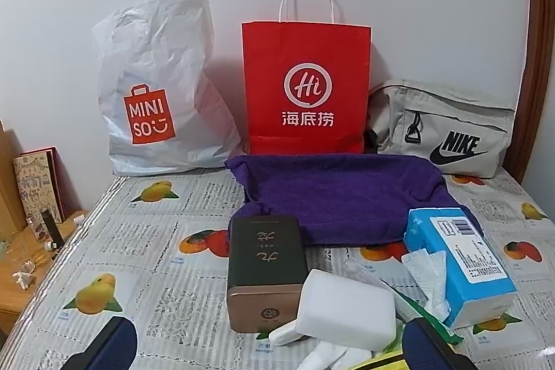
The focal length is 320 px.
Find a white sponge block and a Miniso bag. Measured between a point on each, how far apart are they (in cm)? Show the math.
White sponge block: pixel (345, 312), depth ≈ 24.5 cm
Miniso bag: pixel (167, 118), depth ≈ 48.8 cm
Difference across the image ≈ 34.3 cm
Depth difference = 48.8 - 24.5 = 24.3 cm
Distance = sqrt(difference across the image^2 + depth difference^2) = sqrt(34.3^2 + 24.3^2) = 42.0 cm
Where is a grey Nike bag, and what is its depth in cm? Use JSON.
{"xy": [455, 127], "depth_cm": 53.7}
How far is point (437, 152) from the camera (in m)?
0.562
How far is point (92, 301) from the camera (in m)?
0.342
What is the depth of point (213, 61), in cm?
60.9
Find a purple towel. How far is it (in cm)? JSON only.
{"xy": [345, 200], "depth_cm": 50.3}
